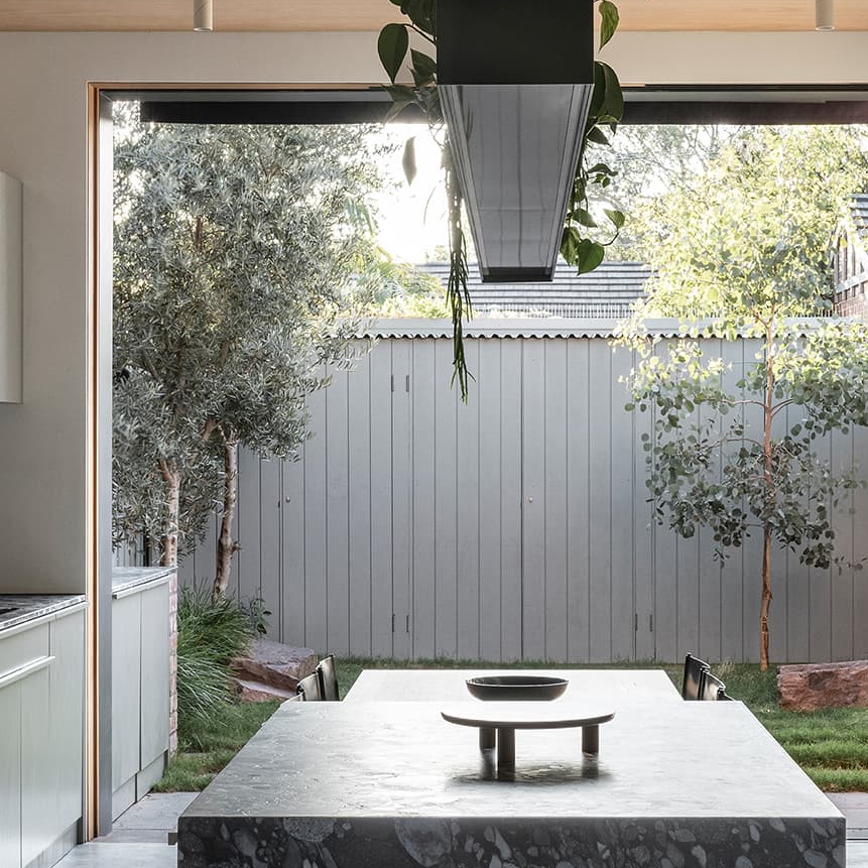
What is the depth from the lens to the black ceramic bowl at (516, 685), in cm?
333.6
